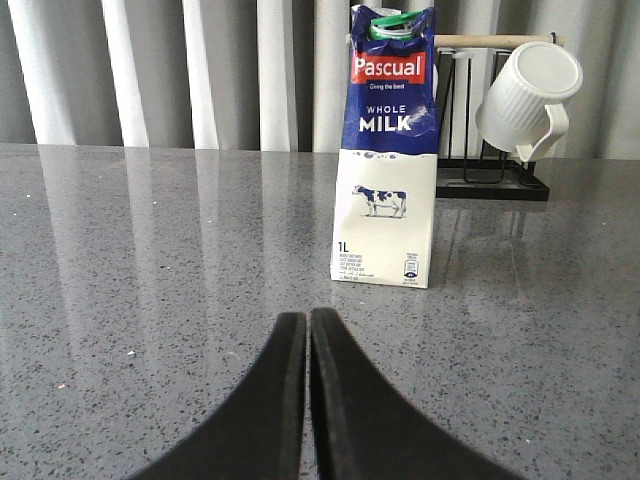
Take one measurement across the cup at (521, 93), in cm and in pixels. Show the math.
Real size ~ 8.5 cm
Edges: (496, 79), (568, 119)
Apparent size = sqrt((568 - 496)**2 + (119 - 79)**2) = 82 px
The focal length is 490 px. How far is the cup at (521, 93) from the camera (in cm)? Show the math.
Distance = focal length * real size / apparent size = 490 * 8.5 / 82 = 50.8 cm
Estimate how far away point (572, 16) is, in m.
0.67
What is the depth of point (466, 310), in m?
0.35
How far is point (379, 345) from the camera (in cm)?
31.4
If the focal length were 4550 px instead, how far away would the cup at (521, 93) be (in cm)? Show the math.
Distance = focal length * real size / apparent size = 4550 * 8.5 / 82 = 471.6 cm
